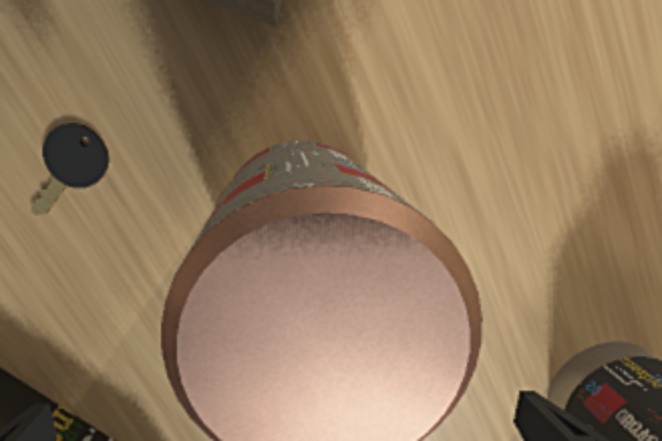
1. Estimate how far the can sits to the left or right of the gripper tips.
right: 0.6cm
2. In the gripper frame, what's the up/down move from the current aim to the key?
up: 3.7cm
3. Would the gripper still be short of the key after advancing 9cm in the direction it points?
yes
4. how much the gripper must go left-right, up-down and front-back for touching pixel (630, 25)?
right: 13.3cm / up: 8.7cm / forward: 11.9cm
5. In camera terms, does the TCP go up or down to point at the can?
up
